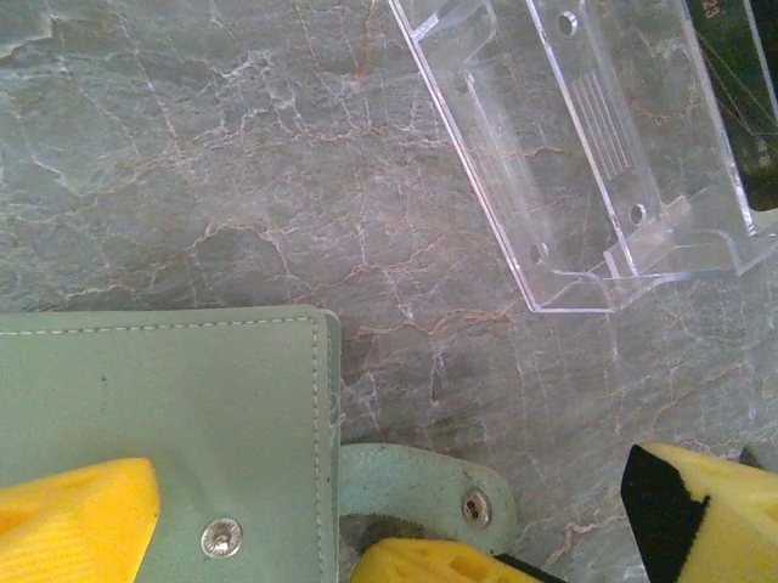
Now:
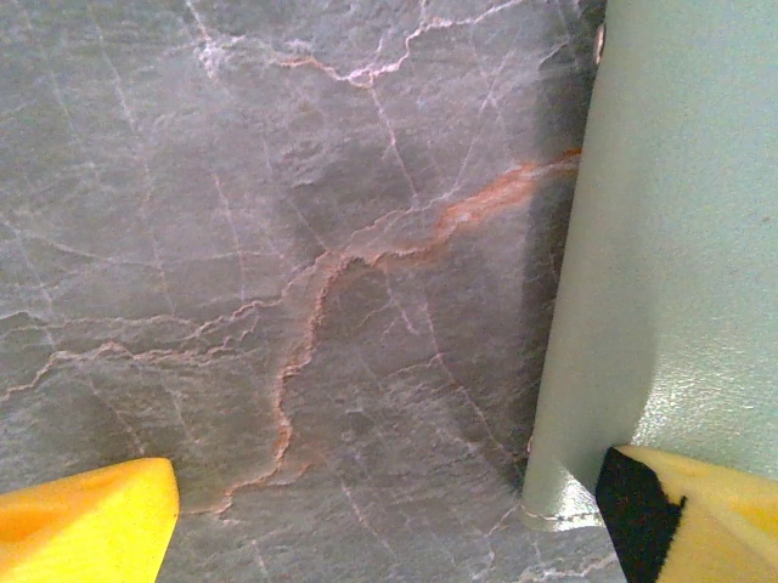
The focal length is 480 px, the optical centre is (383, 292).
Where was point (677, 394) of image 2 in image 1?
out of view
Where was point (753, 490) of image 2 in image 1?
on the gripper
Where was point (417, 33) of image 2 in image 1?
out of view
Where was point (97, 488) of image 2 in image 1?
on the gripper
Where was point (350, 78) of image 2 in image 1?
out of view
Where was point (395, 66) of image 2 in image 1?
out of view
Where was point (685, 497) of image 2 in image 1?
on the gripper
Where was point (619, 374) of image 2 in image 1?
out of view
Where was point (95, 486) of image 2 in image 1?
on the gripper
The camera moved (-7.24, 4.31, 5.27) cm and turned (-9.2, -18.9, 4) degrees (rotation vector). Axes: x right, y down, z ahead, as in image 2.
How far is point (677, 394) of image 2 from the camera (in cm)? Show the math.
In image 1: out of view, so can't triangulate
Estimated depth: about 9.2 cm
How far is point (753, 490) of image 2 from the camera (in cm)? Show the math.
In image 1: it moves with the camera, so can't triangulate
Estimated depth: about 7.0 cm
